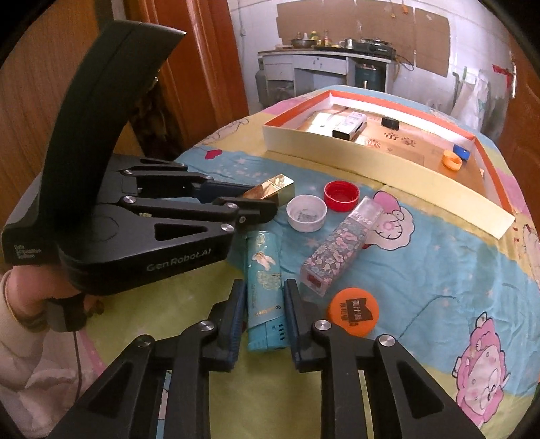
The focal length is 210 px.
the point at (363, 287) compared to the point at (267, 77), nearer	point at (363, 287)
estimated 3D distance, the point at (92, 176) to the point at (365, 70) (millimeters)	1871
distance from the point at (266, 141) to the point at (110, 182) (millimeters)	181
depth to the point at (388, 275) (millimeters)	119
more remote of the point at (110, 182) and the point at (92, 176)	point at (110, 182)
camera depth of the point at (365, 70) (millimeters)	1237
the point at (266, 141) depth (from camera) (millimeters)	236
